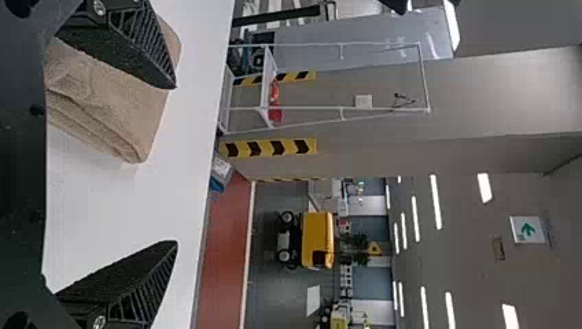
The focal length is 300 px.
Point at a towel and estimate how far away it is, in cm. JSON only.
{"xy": [106, 106], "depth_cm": 29.0}
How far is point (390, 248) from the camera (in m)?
12.49
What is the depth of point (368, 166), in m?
2.60
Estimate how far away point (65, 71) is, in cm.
25.7
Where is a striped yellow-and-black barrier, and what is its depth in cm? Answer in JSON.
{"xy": [265, 147], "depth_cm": 236.4}
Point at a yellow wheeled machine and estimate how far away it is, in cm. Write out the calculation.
Pixel: (306, 247)
Endpoints: (305, 266), (307, 212)
Apparent span = √((307 − 305)² + (266 − 212)²) = 54 px
True span ≈ 71.2 cm
Depth = focal length × true span / apparent span = 300 × 71.2 / 54 = 395.6 cm
